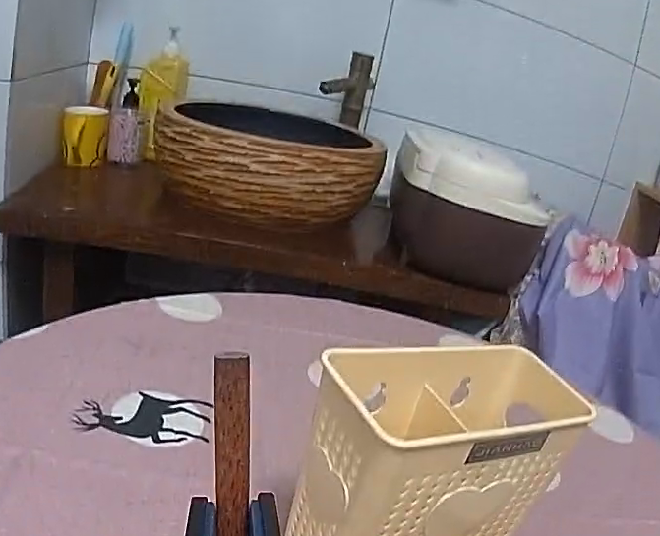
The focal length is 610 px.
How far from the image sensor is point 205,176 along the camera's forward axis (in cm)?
86.4

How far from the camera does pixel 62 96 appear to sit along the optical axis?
1018 mm

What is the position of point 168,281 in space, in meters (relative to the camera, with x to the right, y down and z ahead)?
(-0.277, 0.021, 1.015)

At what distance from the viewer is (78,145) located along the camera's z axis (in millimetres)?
1032

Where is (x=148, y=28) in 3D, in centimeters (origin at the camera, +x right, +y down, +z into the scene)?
(-35.1, -50.5, 113.4)

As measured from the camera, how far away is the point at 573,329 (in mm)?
894

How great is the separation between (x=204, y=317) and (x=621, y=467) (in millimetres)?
460

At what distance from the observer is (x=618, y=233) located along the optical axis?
4.645ft

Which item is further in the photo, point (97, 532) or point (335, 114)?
point (335, 114)

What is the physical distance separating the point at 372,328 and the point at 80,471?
15.32 inches

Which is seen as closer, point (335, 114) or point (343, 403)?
point (343, 403)

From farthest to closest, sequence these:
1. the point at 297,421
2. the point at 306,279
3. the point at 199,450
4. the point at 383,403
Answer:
1. the point at 306,279
2. the point at 297,421
3. the point at 199,450
4. the point at 383,403

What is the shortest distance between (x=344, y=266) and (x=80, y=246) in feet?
1.291

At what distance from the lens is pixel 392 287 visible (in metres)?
0.880

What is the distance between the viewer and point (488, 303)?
2.976 ft

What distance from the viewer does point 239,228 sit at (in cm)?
89.2

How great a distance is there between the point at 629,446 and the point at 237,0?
104.5cm

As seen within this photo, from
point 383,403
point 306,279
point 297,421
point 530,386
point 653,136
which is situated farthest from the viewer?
point 653,136

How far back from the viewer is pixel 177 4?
1125 millimetres

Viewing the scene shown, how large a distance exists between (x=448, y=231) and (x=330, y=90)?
0.396 m

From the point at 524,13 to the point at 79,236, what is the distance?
3.353 ft

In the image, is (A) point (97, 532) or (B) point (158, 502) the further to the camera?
(B) point (158, 502)

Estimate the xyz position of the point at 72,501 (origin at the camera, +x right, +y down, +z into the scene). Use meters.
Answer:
(-0.162, 0.147, 0.337)
